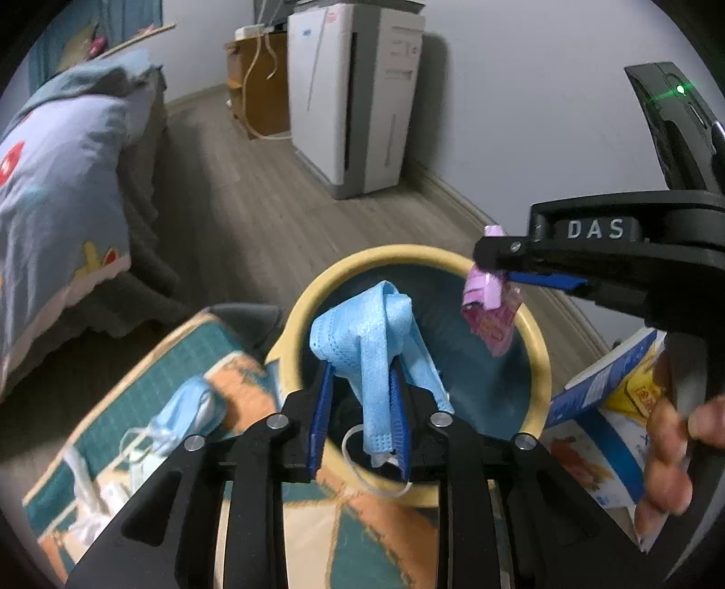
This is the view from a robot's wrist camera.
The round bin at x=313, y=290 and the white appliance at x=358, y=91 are 22 inches apart.
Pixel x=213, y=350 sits 10 inches from the camera.
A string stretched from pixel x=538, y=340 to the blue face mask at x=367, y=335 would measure 9 inches.
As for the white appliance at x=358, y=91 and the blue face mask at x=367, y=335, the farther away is the white appliance.
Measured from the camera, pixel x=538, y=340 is 10 inches away.
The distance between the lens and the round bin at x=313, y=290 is 10 inches.
